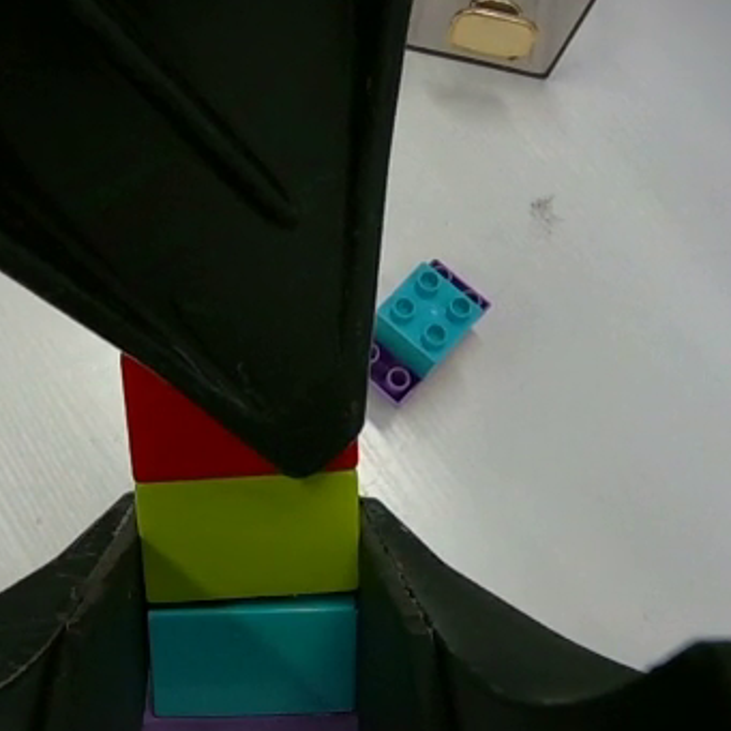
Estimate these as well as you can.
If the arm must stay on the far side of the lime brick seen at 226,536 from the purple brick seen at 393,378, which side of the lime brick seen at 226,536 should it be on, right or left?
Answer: left
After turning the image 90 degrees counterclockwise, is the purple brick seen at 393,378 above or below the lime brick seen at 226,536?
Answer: above
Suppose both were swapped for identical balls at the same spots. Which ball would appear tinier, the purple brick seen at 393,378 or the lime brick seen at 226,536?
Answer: the purple brick
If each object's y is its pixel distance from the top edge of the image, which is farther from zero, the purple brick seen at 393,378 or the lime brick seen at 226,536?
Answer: the lime brick
